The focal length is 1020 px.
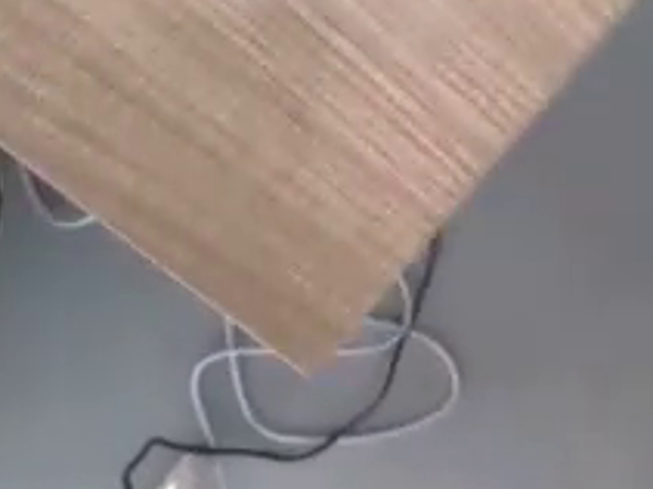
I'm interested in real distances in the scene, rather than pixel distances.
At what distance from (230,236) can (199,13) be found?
58 millimetres

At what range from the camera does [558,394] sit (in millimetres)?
1109

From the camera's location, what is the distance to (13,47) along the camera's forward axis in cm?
24.8

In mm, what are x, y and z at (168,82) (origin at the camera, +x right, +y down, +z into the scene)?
(-40, -41, 255)

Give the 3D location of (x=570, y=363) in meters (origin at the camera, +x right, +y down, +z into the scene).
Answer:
(0.265, 0.129, 1.103)

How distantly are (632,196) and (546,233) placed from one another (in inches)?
4.00

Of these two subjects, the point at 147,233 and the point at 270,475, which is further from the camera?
the point at 270,475

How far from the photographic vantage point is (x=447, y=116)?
267 millimetres

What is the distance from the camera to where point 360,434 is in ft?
3.577

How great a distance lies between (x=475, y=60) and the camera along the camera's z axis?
265 millimetres

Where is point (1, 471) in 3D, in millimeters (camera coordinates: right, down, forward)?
(-343, 240, 1063)

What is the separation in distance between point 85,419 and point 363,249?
853 mm

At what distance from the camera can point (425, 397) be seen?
1.099m

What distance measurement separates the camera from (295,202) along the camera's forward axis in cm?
26.7

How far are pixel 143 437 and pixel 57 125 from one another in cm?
86.7

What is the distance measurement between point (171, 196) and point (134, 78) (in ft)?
0.103

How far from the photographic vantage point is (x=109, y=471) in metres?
1.081

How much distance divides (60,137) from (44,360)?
2.731ft

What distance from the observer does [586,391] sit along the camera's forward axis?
3.655 ft
